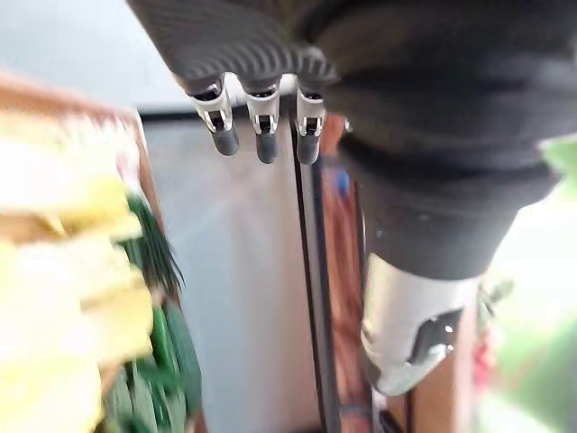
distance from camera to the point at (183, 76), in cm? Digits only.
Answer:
8.7
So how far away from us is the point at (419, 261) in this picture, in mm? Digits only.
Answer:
62
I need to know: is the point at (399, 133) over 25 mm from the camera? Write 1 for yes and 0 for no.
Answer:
1
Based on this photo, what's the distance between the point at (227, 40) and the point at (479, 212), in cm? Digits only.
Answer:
6.8
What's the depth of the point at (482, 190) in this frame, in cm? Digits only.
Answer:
5.1
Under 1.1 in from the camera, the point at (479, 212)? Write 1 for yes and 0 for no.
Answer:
0
